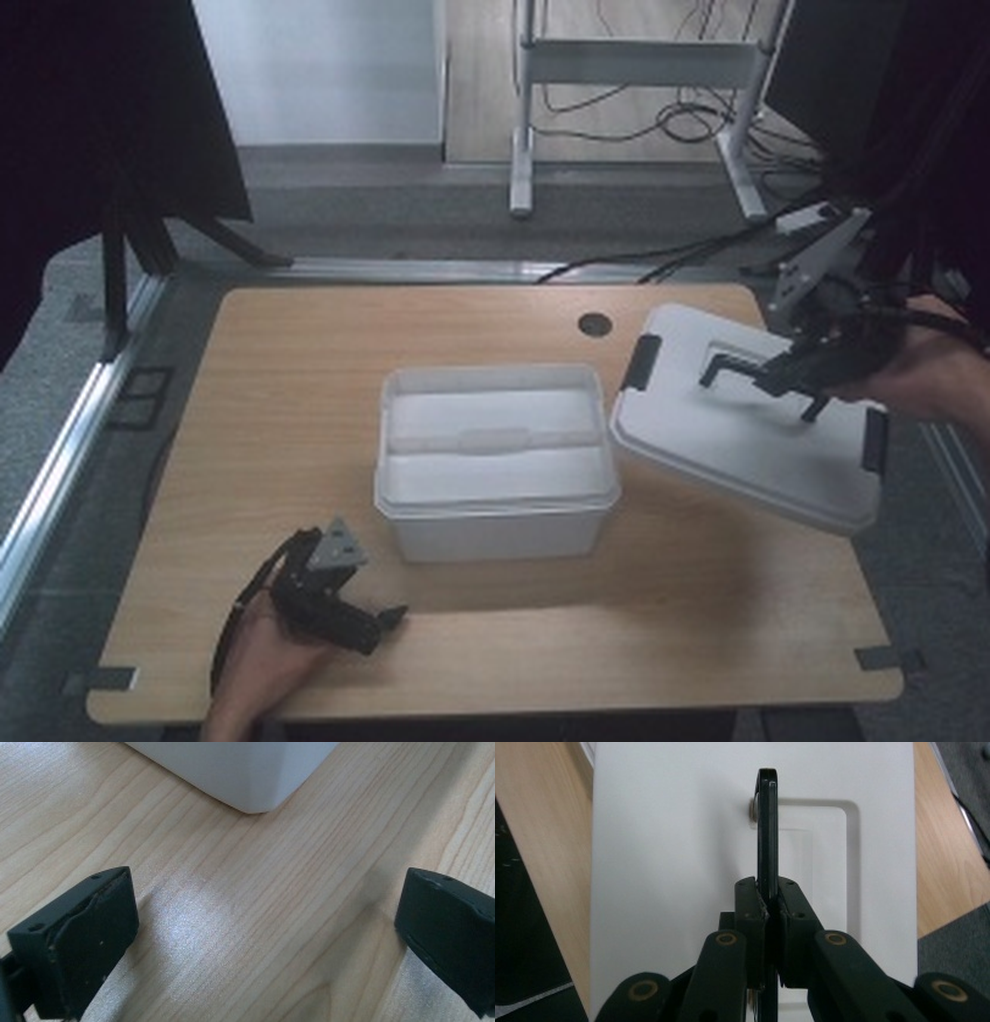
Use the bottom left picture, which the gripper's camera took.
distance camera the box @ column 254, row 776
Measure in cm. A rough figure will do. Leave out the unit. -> 9
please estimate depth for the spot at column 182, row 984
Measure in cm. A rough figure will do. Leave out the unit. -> 9
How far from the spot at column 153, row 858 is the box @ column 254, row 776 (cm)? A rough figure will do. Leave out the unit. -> 5
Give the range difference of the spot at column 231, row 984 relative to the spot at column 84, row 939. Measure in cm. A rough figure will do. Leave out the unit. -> 3
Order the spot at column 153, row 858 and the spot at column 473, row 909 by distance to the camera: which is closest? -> spot at column 473, row 909
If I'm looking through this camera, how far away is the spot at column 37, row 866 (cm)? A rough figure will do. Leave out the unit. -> 11
